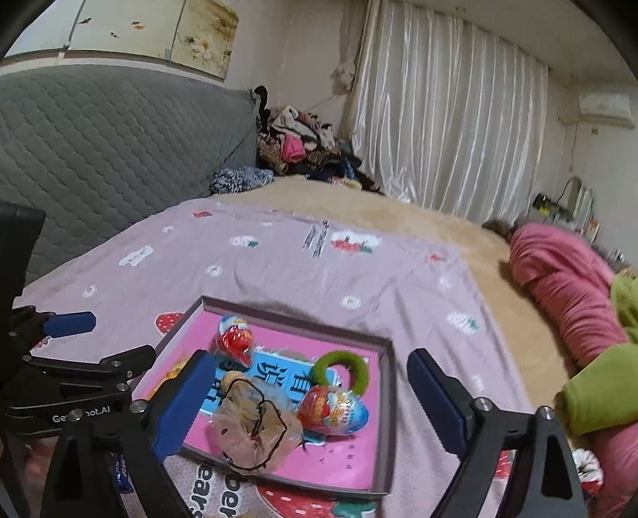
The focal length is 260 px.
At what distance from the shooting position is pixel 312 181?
1.56m

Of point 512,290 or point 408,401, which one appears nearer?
point 408,401

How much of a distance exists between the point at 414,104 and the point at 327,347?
2.45m

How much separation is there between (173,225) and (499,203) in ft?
9.66

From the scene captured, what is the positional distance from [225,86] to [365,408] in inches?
74.59

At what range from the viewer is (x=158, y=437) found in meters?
0.06

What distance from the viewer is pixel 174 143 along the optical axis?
2.756 feet

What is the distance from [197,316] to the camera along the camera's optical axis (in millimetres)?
368

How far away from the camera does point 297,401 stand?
0.27 metres

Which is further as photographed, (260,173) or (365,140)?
(365,140)

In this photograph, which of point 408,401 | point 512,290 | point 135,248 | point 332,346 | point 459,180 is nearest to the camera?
point 408,401

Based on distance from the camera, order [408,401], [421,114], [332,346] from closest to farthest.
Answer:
[408,401] → [332,346] → [421,114]

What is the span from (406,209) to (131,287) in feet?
4.11

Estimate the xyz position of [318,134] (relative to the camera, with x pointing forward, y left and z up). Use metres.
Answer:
(1.823, -0.001, 0.973)

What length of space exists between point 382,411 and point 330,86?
272.5 cm

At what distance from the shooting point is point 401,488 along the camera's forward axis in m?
0.17

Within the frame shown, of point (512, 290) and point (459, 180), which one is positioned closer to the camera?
point (512, 290)

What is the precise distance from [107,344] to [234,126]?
1.34 metres

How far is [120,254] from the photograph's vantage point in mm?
471

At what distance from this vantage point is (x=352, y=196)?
4.324 ft

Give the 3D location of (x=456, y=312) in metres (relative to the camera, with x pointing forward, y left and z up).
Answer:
(0.477, -0.291, -0.107)

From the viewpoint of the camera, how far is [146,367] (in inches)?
5.43

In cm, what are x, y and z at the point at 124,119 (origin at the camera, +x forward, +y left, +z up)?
(56.1, 62.5, 47.7)
